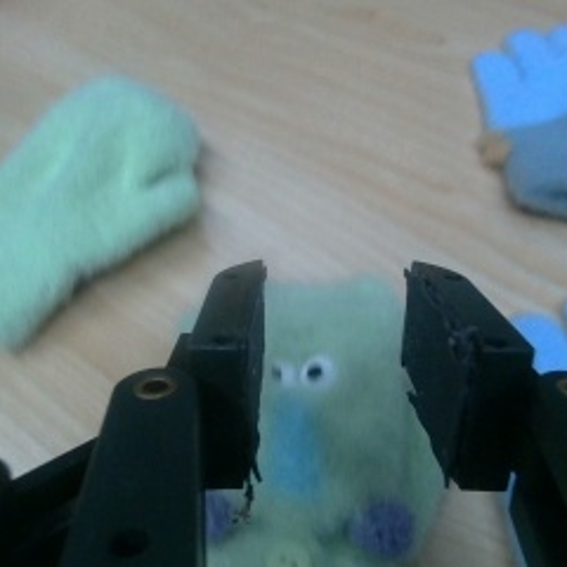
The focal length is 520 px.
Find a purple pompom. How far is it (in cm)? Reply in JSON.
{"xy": [381, 528], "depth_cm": 11.1}
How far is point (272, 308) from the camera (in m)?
0.177
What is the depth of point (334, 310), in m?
0.173
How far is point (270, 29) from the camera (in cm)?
27.3
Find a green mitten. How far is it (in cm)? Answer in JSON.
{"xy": [88, 190], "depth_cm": 18.6}
